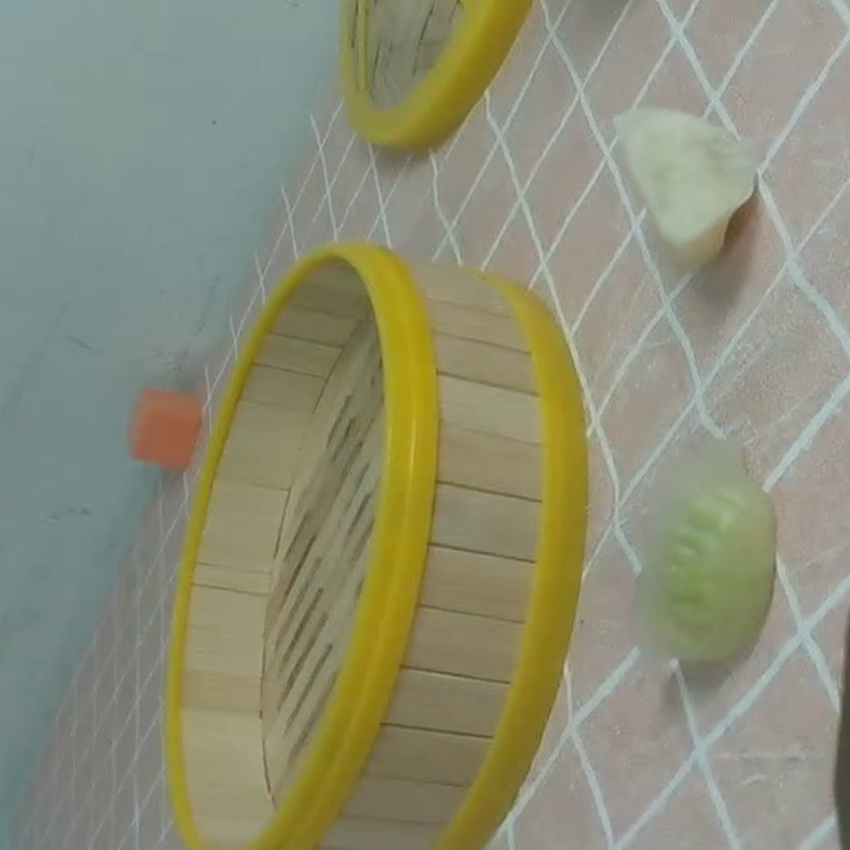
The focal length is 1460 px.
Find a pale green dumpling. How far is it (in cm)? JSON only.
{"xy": [707, 549], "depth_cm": 35.6}
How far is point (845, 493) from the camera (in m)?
0.343
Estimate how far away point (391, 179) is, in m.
0.672
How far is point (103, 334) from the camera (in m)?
0.900
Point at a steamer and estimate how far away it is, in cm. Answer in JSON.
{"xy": [477, 549], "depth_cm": 43.0}
